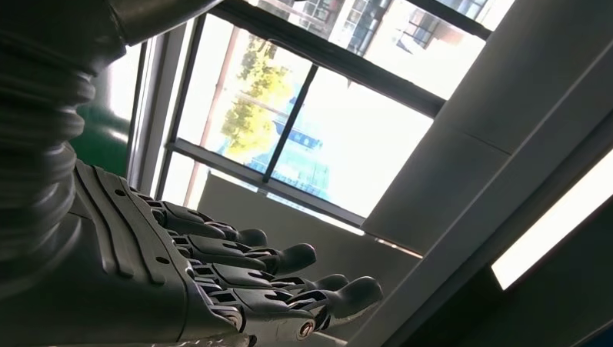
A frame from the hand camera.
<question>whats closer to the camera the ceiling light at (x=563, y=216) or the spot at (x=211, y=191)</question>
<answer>The ceiling light at (x=563, y=216) sits closer.</answer>
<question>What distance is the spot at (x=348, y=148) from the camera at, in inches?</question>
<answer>111.0in or so.</answer>
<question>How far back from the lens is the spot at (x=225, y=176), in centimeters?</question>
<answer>That's 292.5cm.</answer>
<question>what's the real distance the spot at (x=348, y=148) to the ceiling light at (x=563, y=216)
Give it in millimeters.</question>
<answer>roughly 1584mm</answer>
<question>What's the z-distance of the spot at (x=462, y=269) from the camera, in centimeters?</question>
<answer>About 283.5cm from the camera.</answer>
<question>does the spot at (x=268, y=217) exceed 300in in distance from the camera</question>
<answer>no</answer>
